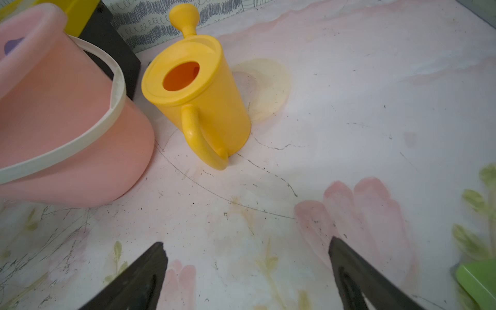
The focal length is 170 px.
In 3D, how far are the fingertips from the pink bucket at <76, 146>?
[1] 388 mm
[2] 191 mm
2
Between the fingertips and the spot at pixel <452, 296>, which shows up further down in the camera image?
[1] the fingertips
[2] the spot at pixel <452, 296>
2
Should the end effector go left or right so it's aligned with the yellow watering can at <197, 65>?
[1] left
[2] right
1
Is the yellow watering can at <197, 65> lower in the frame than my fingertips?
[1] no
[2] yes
1
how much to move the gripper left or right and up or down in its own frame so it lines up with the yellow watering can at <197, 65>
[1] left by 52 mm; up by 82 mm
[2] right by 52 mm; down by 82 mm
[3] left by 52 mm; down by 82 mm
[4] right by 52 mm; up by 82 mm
1
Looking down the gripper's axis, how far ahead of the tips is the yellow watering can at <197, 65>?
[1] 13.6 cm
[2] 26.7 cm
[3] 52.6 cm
1
